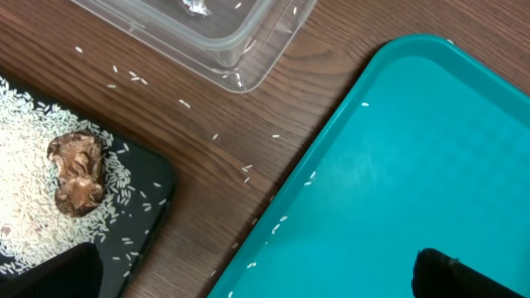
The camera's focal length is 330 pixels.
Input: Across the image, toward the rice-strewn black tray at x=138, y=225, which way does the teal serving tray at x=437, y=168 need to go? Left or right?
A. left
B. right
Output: A
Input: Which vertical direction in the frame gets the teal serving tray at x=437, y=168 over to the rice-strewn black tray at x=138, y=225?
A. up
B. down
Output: B
